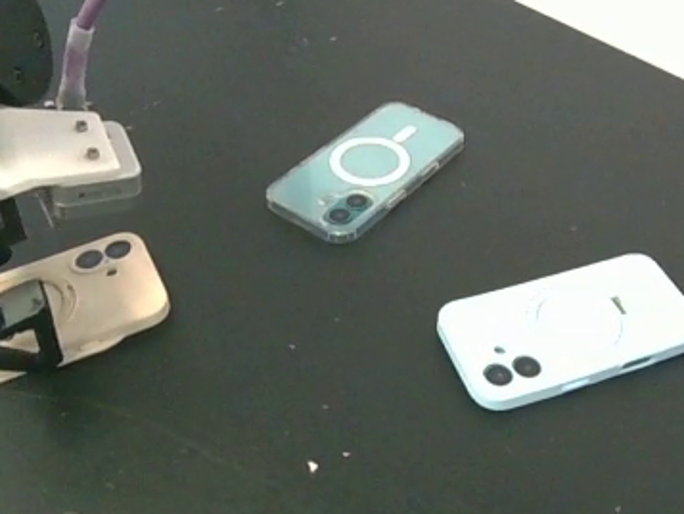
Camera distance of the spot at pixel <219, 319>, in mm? 454 mm
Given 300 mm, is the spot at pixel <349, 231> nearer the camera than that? No
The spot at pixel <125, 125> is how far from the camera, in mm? 601 mm
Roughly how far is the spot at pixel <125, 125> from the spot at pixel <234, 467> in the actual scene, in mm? 320 mm
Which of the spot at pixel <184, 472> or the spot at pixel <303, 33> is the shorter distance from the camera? The spot at pixel <184, 472>
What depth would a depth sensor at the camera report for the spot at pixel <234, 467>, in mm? 382 mm
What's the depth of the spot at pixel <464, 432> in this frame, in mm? 389 mm
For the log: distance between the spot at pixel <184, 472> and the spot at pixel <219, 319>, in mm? 101 mm
